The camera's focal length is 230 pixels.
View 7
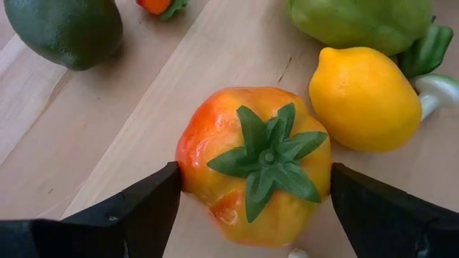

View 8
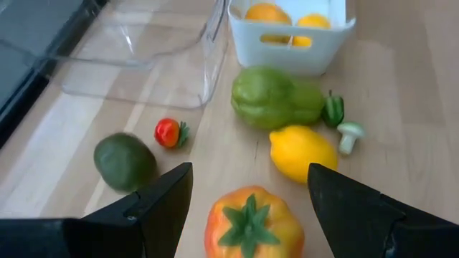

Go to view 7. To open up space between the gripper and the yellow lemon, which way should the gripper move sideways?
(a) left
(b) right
(a)
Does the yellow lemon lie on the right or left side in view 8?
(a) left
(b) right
(b)
